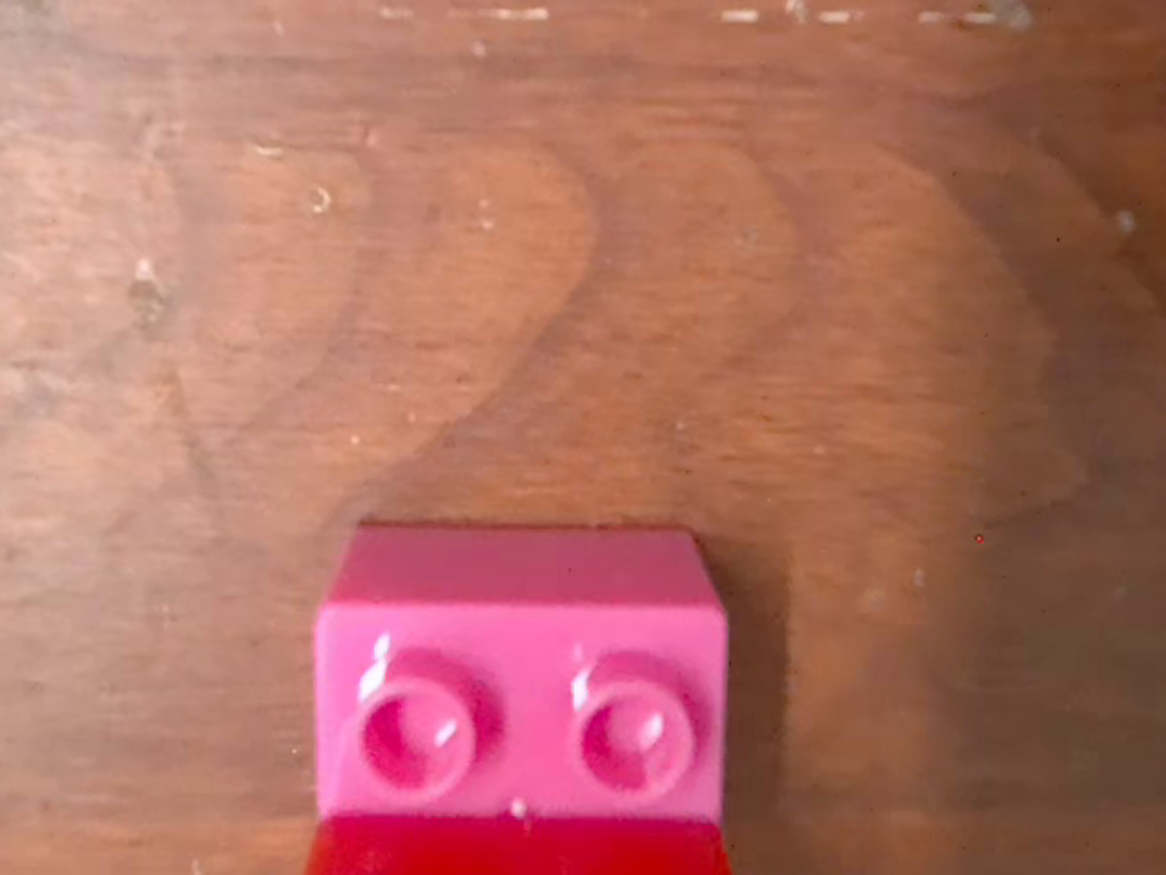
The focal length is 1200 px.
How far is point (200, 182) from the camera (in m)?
0.10
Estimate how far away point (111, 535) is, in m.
0.11
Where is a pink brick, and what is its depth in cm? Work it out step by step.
Pixel: (519, 662)
Edges: (316, 671), (724, 675)
Span in the image = sqrt((724 - 316)^2 + (675 - 671)^2) = 408 px
Actual span: about 3.1 cm
Distance from the camera = focal length * actual span / span in the image = 1200 * 3.1 / 408 = 9.1 cm
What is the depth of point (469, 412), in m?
0.11
